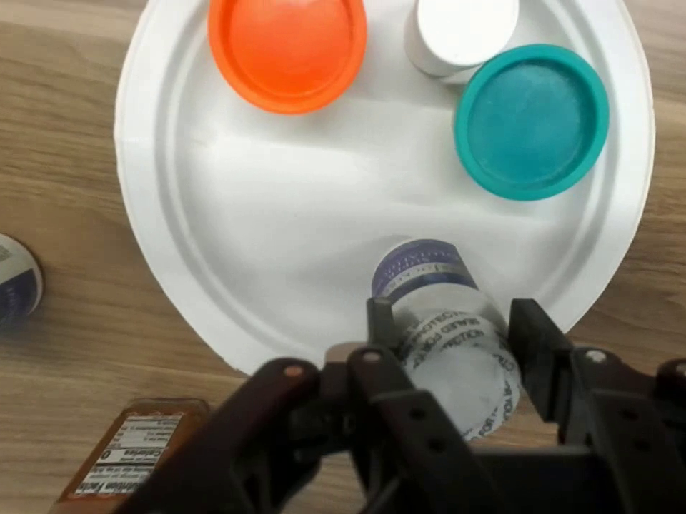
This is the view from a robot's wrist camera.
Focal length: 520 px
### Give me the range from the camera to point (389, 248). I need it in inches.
9.6in

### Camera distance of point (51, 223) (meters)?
0.247m

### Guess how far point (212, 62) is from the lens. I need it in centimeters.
21.8cm

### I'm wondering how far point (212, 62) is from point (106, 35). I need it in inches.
1.8in

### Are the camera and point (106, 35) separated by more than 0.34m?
No

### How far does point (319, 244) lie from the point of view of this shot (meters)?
0.244m

